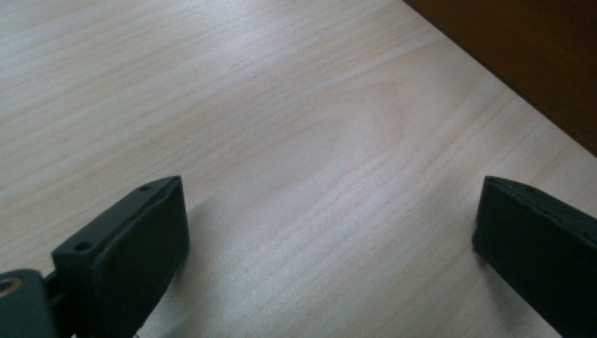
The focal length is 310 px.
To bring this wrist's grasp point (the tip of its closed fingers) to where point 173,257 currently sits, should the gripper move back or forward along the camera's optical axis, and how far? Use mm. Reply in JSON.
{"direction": "back", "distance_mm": 34}

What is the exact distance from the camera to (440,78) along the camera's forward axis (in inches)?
5.65

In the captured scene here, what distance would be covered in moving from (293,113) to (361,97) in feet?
0.104

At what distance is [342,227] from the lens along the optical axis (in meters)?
0.112

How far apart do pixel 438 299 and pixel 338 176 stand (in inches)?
2.15

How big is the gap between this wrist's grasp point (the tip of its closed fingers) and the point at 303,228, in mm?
16

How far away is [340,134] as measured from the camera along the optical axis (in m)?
0.129

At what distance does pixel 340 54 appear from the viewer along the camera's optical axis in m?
0.149

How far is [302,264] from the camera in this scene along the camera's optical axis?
0.106 meters

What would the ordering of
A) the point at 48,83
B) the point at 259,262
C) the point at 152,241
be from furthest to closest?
1. the point at 48,83
2. the point at 259,262
3. the point at 152,241

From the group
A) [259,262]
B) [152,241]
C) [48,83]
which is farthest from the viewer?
[48,83]

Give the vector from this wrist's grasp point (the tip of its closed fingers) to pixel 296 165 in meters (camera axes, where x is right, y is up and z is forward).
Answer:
(-0.010, 0.009, 0.009)

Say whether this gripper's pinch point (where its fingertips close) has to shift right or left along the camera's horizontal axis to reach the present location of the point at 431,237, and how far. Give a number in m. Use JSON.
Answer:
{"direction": "right", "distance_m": 0.039}

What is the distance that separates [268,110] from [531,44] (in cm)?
11.4

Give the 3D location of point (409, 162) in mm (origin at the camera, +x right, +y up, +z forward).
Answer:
(45, 3, 124)

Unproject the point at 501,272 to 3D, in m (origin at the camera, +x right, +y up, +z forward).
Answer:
(0.056, -0.028, 0.083)

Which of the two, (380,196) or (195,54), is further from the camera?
(195,54)

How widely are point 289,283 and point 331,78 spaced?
92 millimetres

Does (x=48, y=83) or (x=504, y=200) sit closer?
(x=504, y=200)

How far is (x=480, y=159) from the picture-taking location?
0.125 metres

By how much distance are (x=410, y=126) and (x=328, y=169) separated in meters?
0.042

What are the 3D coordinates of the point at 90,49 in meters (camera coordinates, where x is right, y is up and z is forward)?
(-0.098, 0.056, 0.143)

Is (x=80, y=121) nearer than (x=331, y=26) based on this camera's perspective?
Yes

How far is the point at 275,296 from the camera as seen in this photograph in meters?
0.101

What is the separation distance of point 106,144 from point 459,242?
0.460 feet

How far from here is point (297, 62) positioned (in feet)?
0.477

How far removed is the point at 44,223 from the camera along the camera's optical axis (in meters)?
0.108
